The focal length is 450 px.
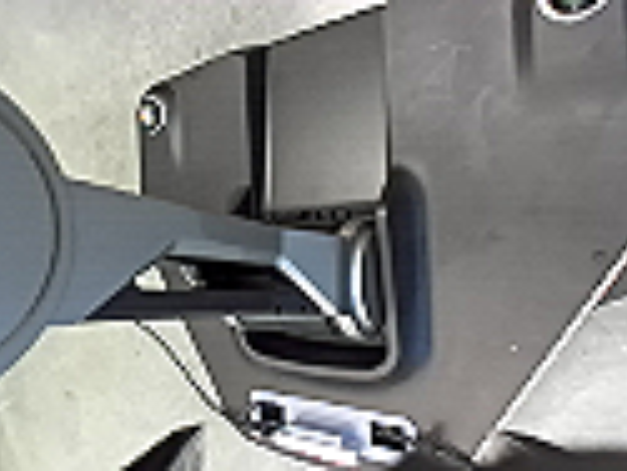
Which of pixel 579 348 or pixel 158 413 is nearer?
pixel 579 348

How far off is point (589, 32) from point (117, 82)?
1.007m

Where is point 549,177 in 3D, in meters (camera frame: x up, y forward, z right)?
(0.050, 0.409, 0.205)

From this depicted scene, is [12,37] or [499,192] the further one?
[12,37]

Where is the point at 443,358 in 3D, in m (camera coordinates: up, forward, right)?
(-0.120, 0.449, 0.126)

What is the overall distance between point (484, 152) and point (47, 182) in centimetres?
36.7

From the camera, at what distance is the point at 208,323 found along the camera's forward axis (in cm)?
62.7

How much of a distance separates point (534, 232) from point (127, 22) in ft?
3.303

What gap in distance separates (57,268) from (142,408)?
1201mm

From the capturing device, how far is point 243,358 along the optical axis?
60.1cm

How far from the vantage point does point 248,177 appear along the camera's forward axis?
1.938 ft

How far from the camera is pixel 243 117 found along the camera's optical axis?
23.30 inches

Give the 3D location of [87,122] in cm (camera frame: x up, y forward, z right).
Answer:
(29.8, 116.0, -59.5)

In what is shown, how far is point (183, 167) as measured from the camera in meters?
0.644

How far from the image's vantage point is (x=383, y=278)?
45.2 centimetres

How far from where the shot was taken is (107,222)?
0.224 m

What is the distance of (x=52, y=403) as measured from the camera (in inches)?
58.67

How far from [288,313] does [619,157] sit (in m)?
0.313

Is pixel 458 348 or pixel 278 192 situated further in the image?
pixel 278 192

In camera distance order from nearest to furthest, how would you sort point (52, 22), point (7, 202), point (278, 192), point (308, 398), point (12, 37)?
point (7, 202), point (308, 398), point (278, 192), point (52, 22), point (12, 37)

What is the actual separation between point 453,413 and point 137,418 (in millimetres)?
1090

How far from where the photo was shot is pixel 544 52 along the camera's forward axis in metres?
0.406

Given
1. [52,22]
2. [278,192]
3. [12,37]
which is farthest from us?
[12,37]
